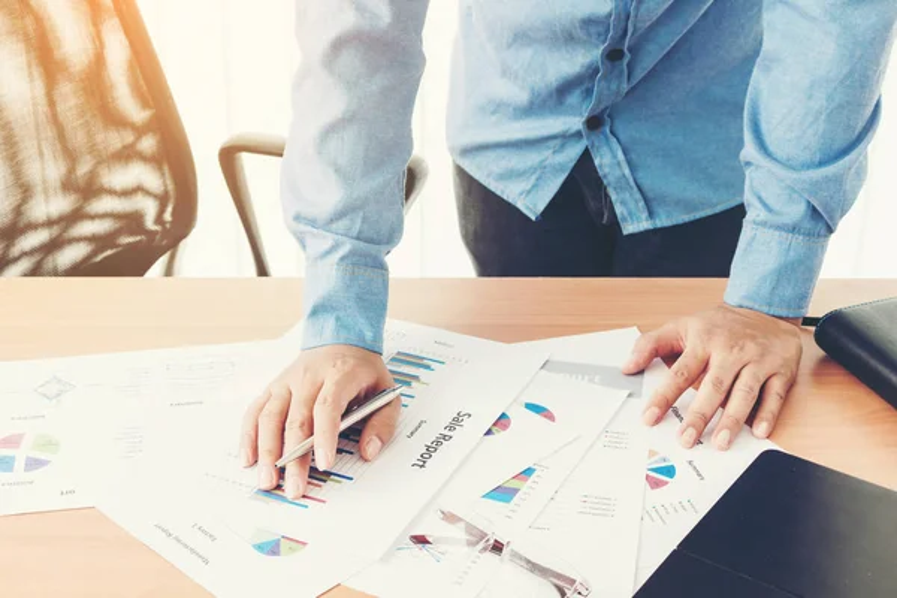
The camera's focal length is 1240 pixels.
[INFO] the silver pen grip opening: 1.1 centimetres
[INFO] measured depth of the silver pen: 103.0 centimetres
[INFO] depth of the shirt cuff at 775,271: 119.7 centimetres
